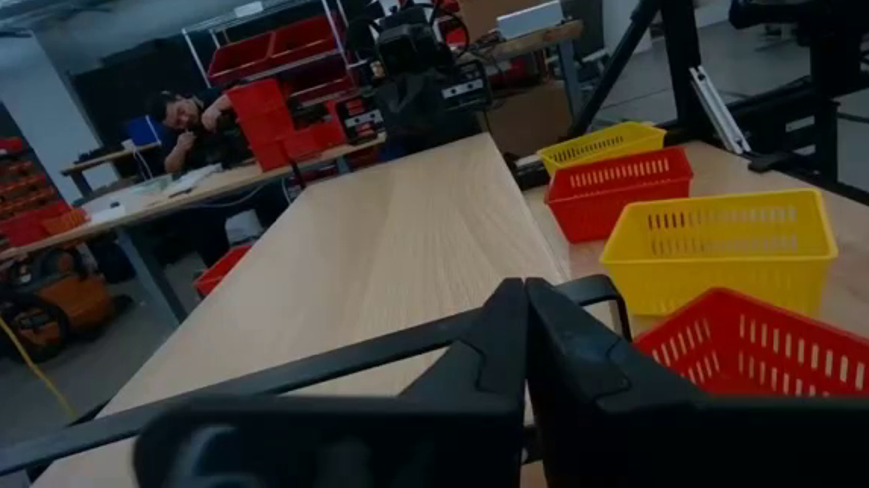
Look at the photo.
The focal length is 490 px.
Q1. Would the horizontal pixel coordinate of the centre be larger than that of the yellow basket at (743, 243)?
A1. no

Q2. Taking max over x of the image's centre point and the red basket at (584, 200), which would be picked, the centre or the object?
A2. the object

